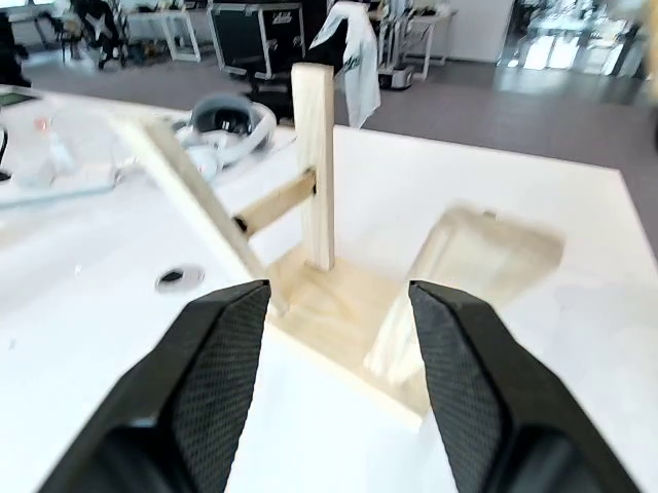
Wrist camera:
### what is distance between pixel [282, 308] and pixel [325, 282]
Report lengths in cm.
Somewhere around 6.4 centimetres.

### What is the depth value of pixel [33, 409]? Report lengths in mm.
The depth is 283 millimetres.

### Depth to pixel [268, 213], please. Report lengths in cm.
25.5 centimetres from the camera.

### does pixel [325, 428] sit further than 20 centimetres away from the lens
Yes

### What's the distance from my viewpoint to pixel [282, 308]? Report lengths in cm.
33.1 centimetres, roughly.

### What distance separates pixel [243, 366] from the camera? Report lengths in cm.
7.9 centimetres or so.

